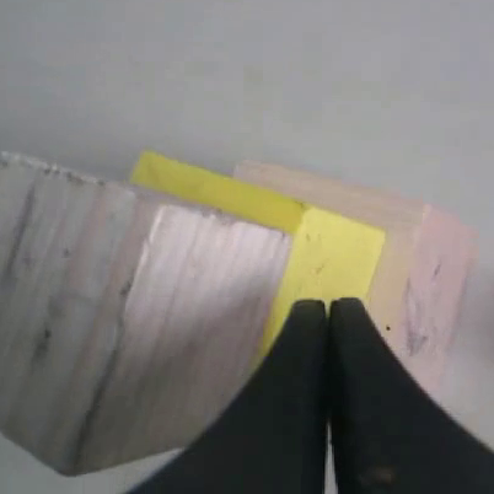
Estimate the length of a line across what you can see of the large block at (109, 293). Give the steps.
Real size ~ 5.2 cm
Opposite edges: (53, 466), (143, 191)
Size in pixels = sqrt((143 - 53)**2 + (466 - 191)**2) = 289 px
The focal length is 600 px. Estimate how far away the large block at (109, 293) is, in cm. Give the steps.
Distance = focal length * real size / size in pixels = 600 * 5.2 / 289 = 10.8 cm
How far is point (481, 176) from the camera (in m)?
0.27
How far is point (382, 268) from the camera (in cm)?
20.1
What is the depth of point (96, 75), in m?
0.41
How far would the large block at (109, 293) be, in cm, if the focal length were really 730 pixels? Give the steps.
Distance = focal length * real size / size in pixels = 730 * 5.2 / 289 = 13.1 cm
